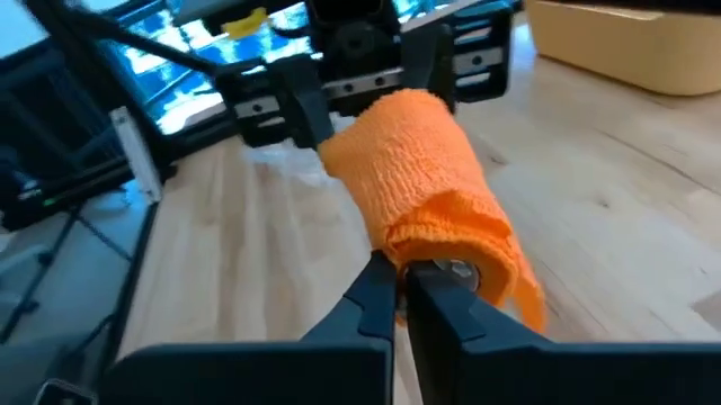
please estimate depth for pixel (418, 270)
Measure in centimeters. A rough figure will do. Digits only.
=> 9
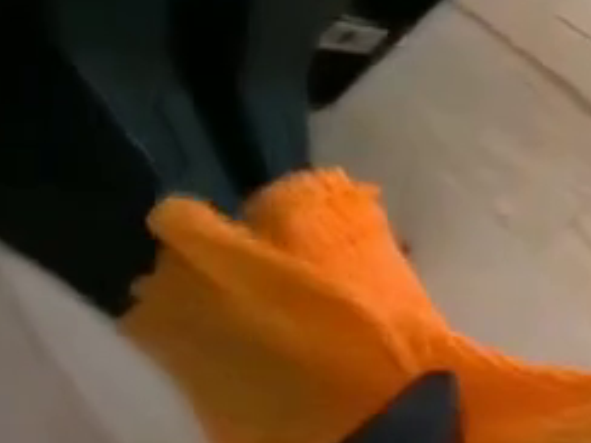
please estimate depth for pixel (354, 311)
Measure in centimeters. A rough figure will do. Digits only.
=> 11
